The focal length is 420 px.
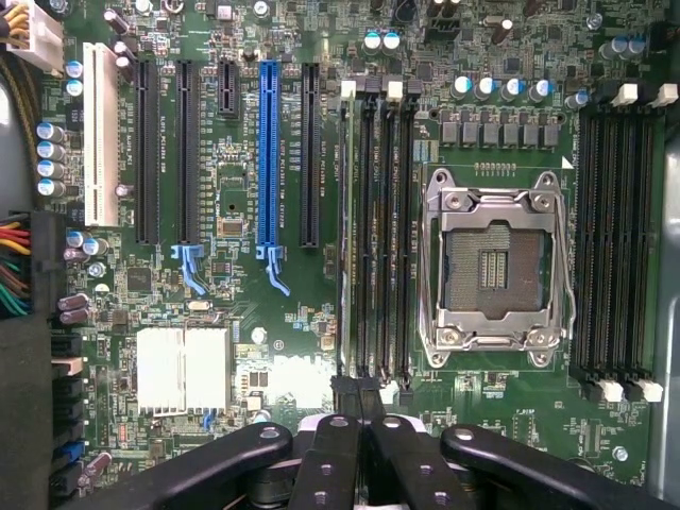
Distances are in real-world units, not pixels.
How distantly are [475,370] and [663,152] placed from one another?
0.152 meters

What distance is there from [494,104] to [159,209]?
0.594ft

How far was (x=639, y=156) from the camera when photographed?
21.7 cm

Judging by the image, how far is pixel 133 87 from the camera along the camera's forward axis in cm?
20.2

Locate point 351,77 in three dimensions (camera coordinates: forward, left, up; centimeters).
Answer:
(21.4, -0.6, 9.4)

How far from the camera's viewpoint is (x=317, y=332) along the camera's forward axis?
21.9 cm

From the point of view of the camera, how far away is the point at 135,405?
0.218m

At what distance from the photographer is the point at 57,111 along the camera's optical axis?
209mm

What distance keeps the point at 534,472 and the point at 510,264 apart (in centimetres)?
14.6

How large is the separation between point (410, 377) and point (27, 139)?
22.7cm

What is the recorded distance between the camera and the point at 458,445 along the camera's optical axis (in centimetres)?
9.6

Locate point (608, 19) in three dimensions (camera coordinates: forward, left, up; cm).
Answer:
(21.6, -14.1, 12.6)

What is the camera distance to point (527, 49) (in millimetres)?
215

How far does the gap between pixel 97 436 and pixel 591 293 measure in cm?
27.2

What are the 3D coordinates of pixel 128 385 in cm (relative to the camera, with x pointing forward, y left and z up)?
(21.7, 11.0, -6.6)

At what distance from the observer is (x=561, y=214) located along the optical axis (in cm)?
21.5

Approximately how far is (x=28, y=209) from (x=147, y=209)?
0.059m

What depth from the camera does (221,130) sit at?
0.698 feet
